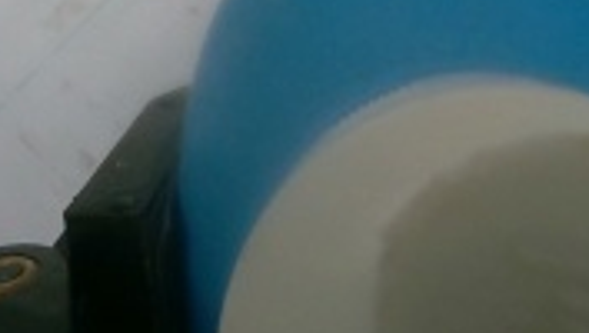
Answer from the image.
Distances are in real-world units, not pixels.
As the crow flies, the spot at column 24, row 144 to the spot at column 4, row 134 is 0.3 inches.
Between the spot at column 128, row 238 and the spot at column 4, row 134, the lens is nearest to the spot at column 128, row 238.
The spot at column 454, row 278 lies at roughly 2.1 inches from the camera.
Relative to the spot at column 61, row 284, the spot at column 121, row 88 is further back by 6.4 inches.
The distance between the lens and the spot at column 58, row 94 is 9.3 inches.
The camera is separated from the spot at column 24, row 144 by 9.5 inches.
